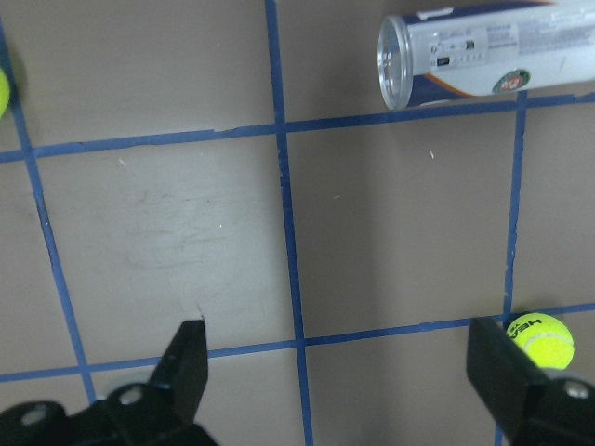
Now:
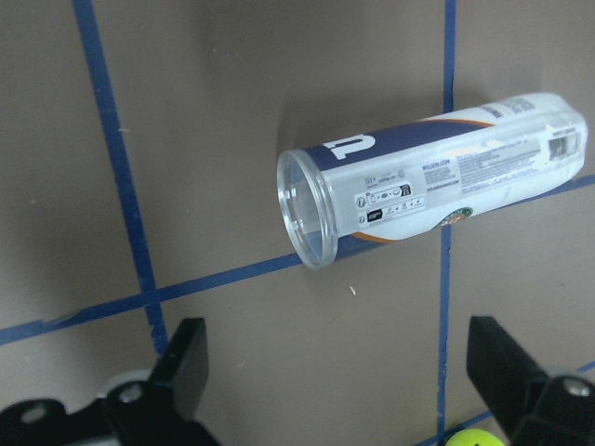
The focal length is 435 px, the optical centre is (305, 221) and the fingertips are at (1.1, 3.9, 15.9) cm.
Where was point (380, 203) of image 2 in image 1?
[448, 52]
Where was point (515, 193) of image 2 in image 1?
[570, 65]
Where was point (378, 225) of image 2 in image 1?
[446, 70]
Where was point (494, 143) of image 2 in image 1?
[552, 16]
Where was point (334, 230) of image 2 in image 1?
[410, 71]
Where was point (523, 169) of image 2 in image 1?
[578, 41]
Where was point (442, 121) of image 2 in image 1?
[512, 1]
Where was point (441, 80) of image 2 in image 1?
out of view
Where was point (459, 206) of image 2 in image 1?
[517, 67]
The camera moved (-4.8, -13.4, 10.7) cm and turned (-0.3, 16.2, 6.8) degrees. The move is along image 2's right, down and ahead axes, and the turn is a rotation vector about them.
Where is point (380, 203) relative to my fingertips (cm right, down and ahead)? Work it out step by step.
Match in image 1: (448, 52)
Lens distortion: small
Without the rotation = (448, 52) rotated by (0.3, -16.2, -6.8) degrees = (301, 49)
Parallax in y = 49 - 203 = -154 px
Pixels from centre = 49 - 221 = -172 px
Depth = (focal length × move down - pixels from centre × move ahead) / parallax = (435 × (-13.4) - (-172) × 10.7) / (-154) = (-5829 - (-1840.4)) / (-154) = -3988.6 / (-154) = 25.9 cm
Right of the camera = (x - centre x) × depth / focal length = (380 - 305) × 25.9 / 435 = 4.5 cm
Down from the camera = (y - centre y) × depth / focal length = (203 - 221) × 25.9 / 435 = -1.1 cm
From the fingertips = (right, down, depth) - fingertips = (4.5, -1.1, 25.9) - (1.1, 3.9, 15.9) = (3.4, -5.0, 10.0) cm
Between the fingers? no
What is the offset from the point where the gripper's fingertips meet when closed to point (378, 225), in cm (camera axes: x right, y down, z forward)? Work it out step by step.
Match in image 1: (446, 70)
Lens distortion: small
Without the rotation = (446, 70) rotated by (0.3, -16.2, -6.8) degrees = (301, 66)
Parallax in y = 66 - 225 = -159 px
Pixels from centre = 66 - 221 = -155 px
Depth = (focal length × move down - pixels from centre × move ahead) / parallax = (435 × (-13.4) - (-155) × 10.7) / (-159) = (-5829 - (-1658.5)) / (-159) = -4170.5 / (-159) = 26.2 cm
Right of the camera = (x - centre x) × depth / focal length = (378 - 305) × 26.2 / 435 = 4.4 cm
Down from the camera = (y - centre y) × depth / focal length = (225 - 221) × 26.2 / 435 = 0.2 cm
From the fingertips = (right, down, depth) - fingertips = (4.4, 0.2, 26.2) - (1.1, 3.9, 15.9) = (3.3, -3.7, 10.3) cm
Between the fingers? no
